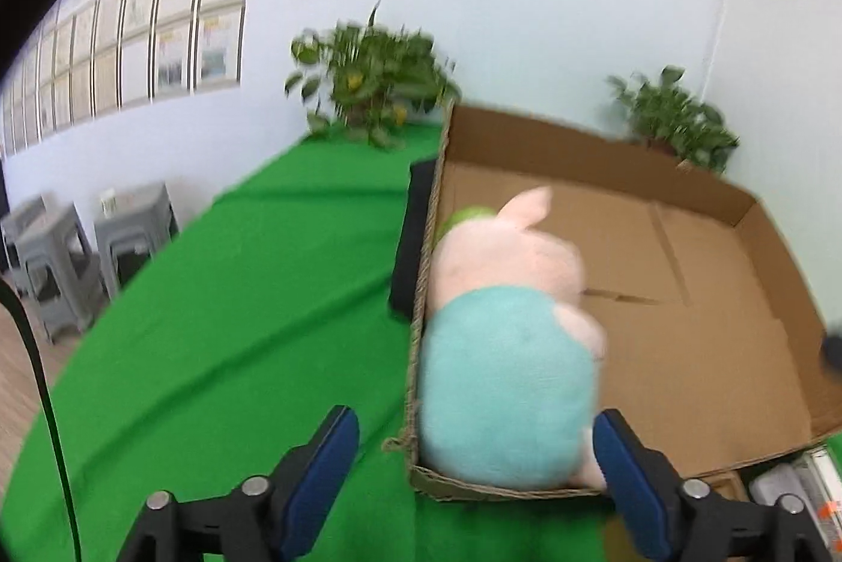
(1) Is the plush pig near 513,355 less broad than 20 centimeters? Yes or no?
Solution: yes
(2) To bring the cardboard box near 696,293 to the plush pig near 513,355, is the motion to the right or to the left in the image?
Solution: left
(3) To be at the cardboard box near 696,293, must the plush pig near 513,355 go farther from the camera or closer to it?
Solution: farther
